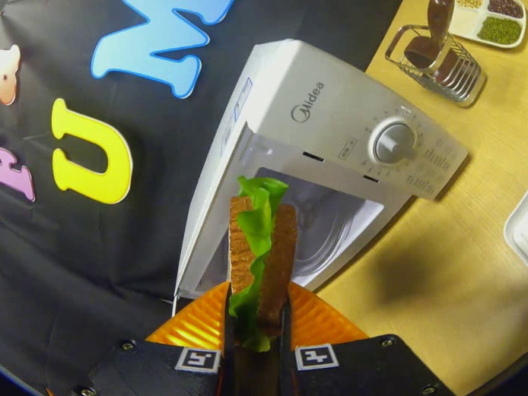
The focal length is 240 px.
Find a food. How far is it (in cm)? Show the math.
Position in the image: (262, 218)
Edges: (230, 263), (292, 264)
Span in pixels = √((292 - 230)² + (264 - 263)²) = 62 px
Actual span ≈ 3.3 cm
Distance = focal length × actual span / span in pixels = 240 × 3.3 / 62 = 12.8 cm
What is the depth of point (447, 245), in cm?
21.0
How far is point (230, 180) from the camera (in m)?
0.212
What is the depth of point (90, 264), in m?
0.670
